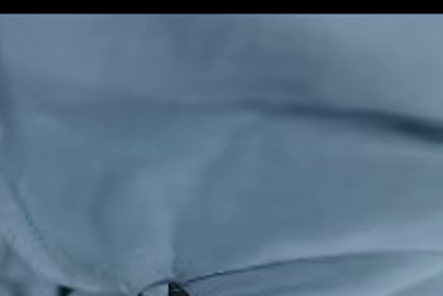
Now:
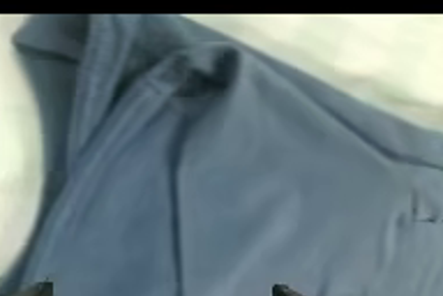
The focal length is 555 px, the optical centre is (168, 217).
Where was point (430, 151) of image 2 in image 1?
out of view
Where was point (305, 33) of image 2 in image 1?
out of view
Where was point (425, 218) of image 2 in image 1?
out of view
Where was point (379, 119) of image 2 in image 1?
out of view
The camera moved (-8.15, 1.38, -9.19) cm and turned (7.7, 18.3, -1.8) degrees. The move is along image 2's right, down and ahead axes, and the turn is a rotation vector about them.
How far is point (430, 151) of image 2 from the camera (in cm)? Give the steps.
In image 1: out of view, so can't triangulate
Depth ≈ 41.4 cm
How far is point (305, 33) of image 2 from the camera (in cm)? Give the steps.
In image 1: out of view, so can't triangulate
Depth ≈ 31.9 cm
